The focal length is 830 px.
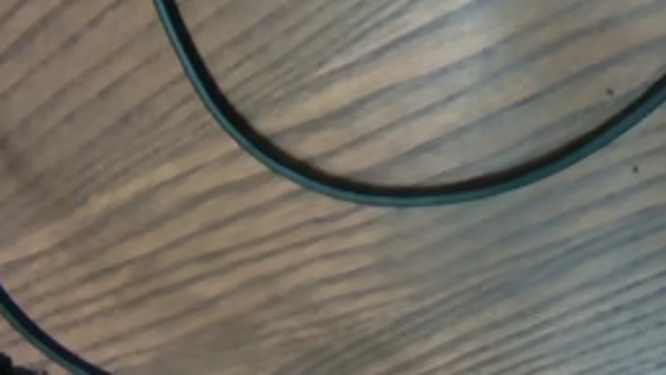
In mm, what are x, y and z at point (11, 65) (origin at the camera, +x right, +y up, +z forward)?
(-97, 38, 271)

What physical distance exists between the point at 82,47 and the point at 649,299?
178mm

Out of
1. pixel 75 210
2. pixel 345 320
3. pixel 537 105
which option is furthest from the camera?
pixel 75 210

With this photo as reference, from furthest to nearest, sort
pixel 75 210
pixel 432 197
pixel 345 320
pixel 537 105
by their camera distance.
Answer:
pixel 75 210 > pixel 345 320 > pixel 432 197 > pixel 537 105

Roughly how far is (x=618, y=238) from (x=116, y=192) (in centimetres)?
15.4

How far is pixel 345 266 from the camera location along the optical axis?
0.247m

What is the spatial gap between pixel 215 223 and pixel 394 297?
0.194 feet

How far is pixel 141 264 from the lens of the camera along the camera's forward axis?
0.916 ft

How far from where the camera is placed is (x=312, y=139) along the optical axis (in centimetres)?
23.6

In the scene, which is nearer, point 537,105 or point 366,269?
point 537,105

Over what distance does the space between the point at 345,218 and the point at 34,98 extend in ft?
0.349

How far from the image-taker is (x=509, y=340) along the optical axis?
0.766 ft

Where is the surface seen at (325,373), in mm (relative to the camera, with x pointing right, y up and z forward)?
(-1, -57, 265)

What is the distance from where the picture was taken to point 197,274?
272 millimetres

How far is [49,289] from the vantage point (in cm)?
30.1

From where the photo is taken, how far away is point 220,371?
283mm

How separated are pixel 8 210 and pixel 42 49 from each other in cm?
6.0

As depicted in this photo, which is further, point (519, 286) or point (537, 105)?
point (519, 286)

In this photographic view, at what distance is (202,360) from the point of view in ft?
0.933

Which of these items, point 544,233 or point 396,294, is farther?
point 396,294

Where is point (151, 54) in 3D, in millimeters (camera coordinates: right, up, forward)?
(-51, 39, 248)

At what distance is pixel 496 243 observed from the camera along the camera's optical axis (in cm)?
22.4
